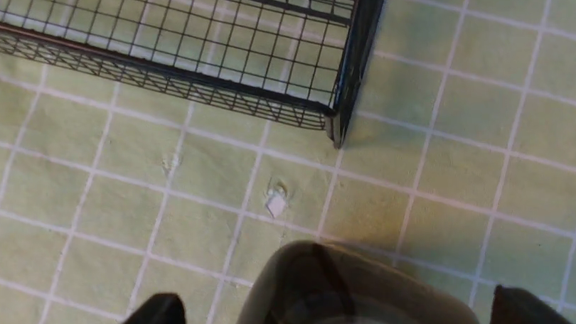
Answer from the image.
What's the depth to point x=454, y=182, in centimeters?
39.8 centimeters
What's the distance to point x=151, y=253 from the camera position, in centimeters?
40.8 centimeters
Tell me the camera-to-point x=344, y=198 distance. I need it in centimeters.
40.3 centimeters
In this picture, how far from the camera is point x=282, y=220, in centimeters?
40.4 centimeters
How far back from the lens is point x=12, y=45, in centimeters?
43.6 centimeters
